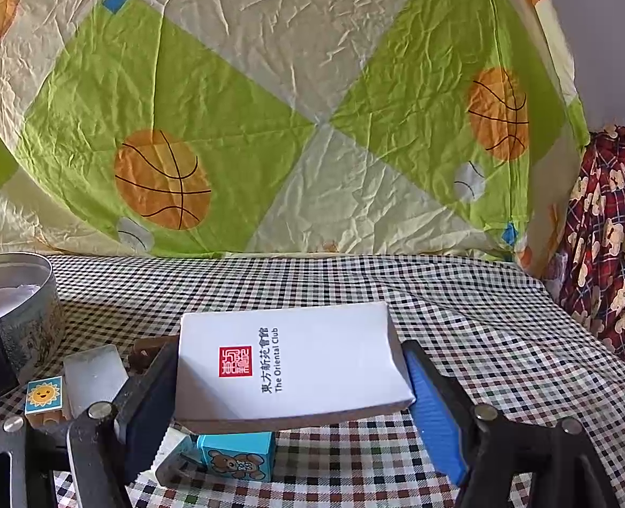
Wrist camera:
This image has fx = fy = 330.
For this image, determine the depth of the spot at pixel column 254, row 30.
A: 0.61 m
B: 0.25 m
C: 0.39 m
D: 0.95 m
C
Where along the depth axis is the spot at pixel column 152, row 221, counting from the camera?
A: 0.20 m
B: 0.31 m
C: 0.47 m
C
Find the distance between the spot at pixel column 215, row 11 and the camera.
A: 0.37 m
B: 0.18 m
A
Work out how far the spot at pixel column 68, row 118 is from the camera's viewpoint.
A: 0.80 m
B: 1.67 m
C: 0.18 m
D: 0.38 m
D
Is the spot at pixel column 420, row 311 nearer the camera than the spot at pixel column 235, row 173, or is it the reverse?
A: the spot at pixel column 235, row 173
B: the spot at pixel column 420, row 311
B
